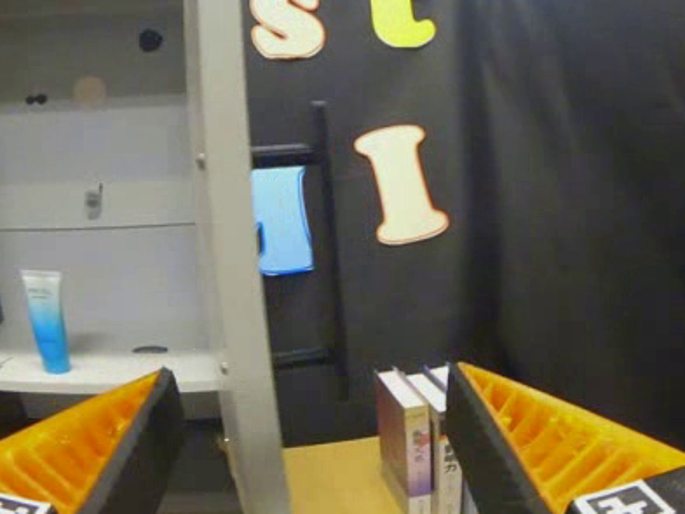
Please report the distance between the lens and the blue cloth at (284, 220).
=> 124.2 cm
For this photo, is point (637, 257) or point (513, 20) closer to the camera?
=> Point (637, 257)
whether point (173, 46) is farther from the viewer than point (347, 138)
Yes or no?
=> No
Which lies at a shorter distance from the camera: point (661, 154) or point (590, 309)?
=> Point (661, 154)
